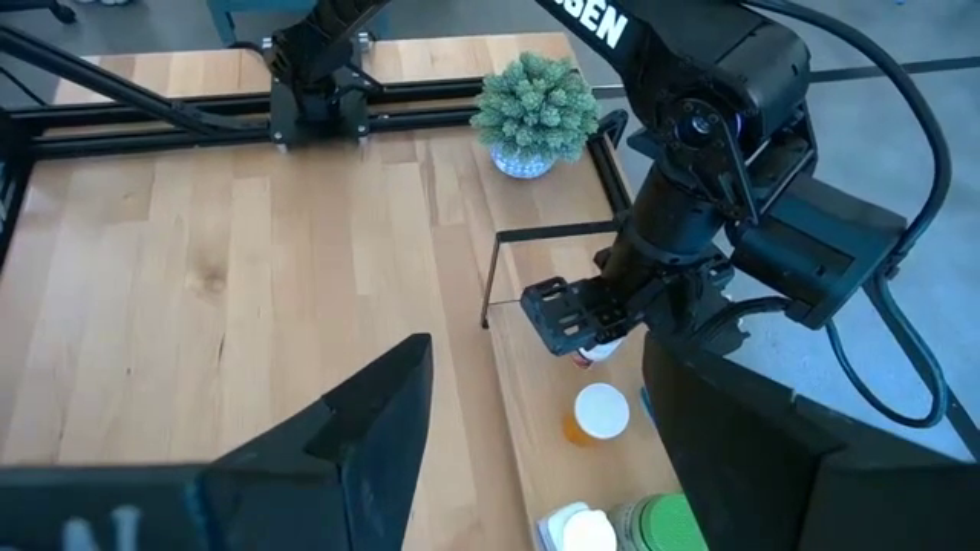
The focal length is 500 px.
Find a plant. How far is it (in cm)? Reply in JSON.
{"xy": [535, 110], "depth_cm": 56.1}
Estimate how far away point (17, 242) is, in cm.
55.7
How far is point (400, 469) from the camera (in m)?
0.08
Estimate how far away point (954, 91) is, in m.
2.10
